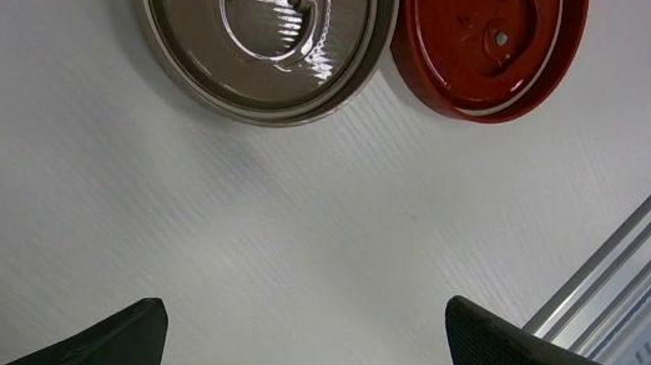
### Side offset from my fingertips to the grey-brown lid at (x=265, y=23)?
1.7 centimetres to the left

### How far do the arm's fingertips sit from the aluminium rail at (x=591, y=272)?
approx. 29.5 centimetres

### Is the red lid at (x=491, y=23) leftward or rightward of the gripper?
right

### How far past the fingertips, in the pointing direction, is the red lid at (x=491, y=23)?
approx. 17.7 centimetres

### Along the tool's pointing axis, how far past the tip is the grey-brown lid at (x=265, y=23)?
approx. 13.2 centimetres

